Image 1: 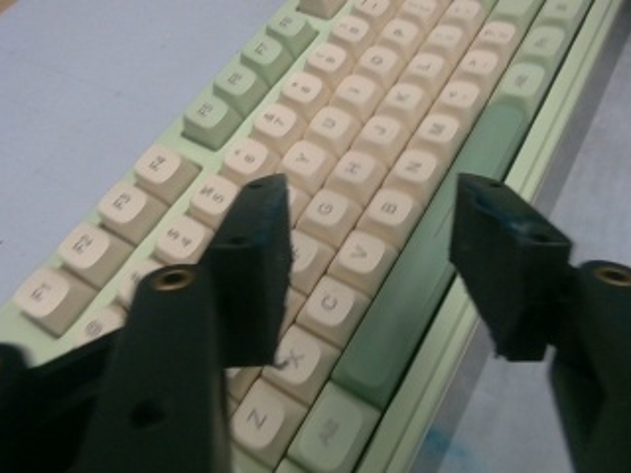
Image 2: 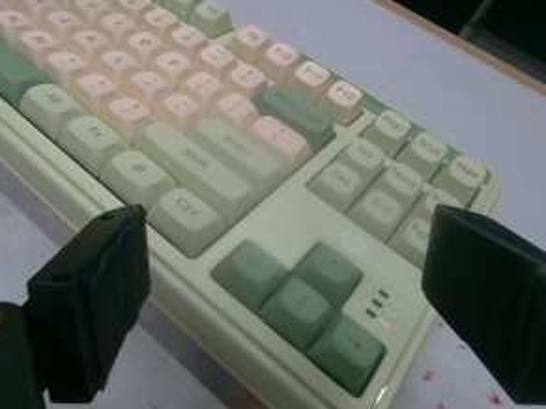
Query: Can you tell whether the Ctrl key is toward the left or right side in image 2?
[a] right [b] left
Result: [b]
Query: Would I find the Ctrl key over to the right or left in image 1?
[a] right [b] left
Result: [b]
